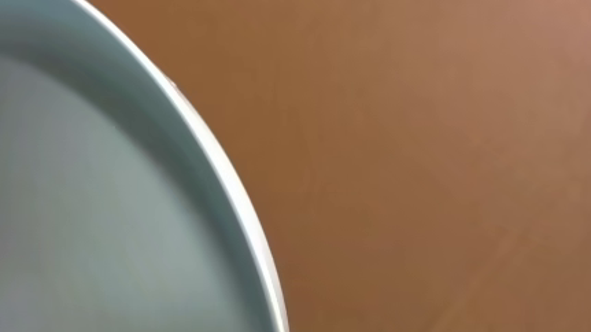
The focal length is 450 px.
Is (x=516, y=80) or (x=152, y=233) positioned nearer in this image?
(x=152, y=233)

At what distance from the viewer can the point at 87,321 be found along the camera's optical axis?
0.380ft

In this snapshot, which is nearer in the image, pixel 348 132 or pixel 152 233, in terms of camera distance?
pixel 152 233

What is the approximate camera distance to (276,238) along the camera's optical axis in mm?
498

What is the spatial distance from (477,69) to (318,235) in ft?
0.75

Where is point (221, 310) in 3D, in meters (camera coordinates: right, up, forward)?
(-0.018, -0.035, 0.105)

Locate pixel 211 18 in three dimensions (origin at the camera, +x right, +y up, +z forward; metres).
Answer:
(-0.094, 0.165, 0.511)

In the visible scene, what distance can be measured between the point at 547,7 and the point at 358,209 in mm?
253

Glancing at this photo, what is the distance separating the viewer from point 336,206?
47.5 cm

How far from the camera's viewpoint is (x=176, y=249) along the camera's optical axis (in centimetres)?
10.7

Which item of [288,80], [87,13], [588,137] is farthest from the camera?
[288,80]

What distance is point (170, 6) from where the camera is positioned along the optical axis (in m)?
0.53

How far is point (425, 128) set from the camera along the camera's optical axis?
44.4 cm

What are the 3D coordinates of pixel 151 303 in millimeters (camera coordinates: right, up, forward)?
(-37, -35, 110)

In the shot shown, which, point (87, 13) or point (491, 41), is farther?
point (491, 41)

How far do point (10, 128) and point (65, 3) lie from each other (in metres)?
0.04

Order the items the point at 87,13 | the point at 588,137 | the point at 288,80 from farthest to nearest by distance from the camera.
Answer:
1. the point at 288,80
2. the point at 588,137
3. the point at 87,13

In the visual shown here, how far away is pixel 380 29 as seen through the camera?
1.491 feet

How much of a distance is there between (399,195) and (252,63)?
213 millimetres

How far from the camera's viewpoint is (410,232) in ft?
1.49

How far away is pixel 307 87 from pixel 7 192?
38.3cm

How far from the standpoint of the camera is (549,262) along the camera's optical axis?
16.38 inches

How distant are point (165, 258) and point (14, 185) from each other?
0.156ft
